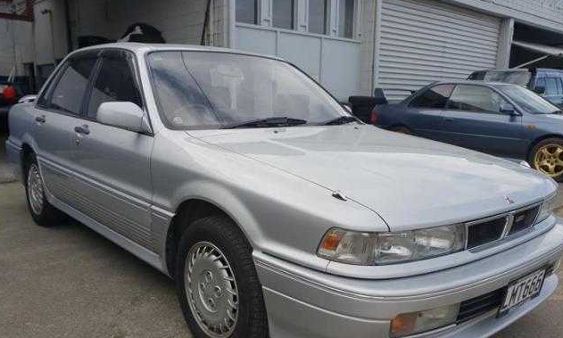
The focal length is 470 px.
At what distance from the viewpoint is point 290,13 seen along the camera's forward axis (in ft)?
29.9

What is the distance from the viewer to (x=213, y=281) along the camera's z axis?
7.59 ft

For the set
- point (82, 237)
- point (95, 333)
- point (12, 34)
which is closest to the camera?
point (95, 333)

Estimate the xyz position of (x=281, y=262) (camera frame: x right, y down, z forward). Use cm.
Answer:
(0, 39, 192)

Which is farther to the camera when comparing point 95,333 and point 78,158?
point 78,158

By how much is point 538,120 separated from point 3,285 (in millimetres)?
7028

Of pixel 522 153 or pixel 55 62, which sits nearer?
pixel 522 153

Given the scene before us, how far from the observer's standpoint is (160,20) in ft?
30.0

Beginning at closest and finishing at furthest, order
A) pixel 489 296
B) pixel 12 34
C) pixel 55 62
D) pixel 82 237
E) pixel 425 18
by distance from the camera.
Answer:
pixel 489 296
pixel 82 237
pixel 425 18
pixel 55 62
pixel 12 34

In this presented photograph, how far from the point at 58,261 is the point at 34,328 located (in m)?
1.03

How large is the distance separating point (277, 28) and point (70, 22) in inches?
302

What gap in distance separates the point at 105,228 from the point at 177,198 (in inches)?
41.1

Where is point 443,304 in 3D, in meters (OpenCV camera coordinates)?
(0.64, 0.53, 1.83)

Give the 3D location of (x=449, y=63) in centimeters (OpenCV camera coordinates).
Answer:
(495, -311, 1375)

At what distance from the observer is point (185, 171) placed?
2.41 meters

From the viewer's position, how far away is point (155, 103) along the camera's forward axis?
110 inches

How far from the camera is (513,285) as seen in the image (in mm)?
2126

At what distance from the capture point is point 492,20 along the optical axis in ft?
49.1

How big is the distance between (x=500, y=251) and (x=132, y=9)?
31.6ft

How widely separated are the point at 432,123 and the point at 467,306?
6354 millimetres

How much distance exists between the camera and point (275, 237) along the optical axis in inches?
77.2

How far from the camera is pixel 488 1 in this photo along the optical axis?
45.9ft

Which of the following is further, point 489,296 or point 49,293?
point 49,293
